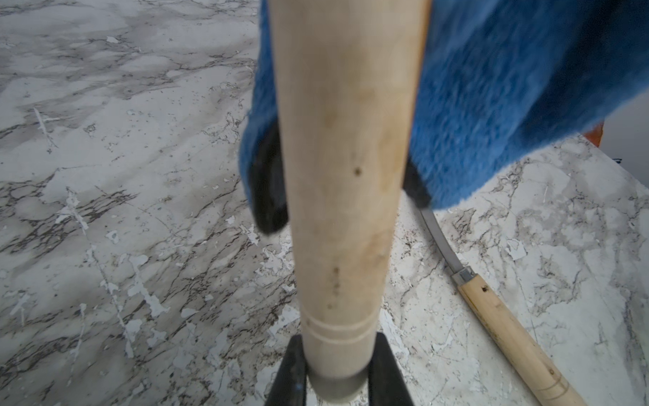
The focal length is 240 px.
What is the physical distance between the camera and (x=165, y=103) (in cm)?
23.1

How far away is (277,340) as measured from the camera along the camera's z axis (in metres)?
0.157

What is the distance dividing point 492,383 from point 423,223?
0.123 meters

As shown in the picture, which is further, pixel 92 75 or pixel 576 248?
pixel 576 248

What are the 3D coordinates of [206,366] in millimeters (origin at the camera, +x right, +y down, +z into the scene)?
(-70, 92, 144)

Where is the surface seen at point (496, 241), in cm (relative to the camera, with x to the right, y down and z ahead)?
(17.1, 3.6, 23.5)

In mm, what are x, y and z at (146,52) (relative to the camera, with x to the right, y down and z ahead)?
(-186, -147, 259)

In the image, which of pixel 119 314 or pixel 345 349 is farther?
pixel 119 314

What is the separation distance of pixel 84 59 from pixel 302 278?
12.64 inches

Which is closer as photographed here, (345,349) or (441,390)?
(345,349)

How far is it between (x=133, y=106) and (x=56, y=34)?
0.387 ft

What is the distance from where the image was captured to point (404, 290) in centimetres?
19.1

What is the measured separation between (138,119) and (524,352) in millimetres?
355

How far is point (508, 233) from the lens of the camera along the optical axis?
242 millimetres

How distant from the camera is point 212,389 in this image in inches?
5.47

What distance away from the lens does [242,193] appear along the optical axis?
0.203m

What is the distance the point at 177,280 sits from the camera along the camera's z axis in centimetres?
16.2

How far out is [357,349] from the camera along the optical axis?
6.7 cm

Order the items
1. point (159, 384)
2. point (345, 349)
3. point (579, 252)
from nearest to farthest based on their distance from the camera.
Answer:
point (345, 349)
point (159, 384)
point (579, 252)

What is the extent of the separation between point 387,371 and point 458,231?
19.9 cm

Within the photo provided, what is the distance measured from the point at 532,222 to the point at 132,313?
363 millimetres

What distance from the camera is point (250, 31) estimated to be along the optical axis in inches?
12.41

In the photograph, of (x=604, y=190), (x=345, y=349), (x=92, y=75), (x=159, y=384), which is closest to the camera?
(x=345, y=349)
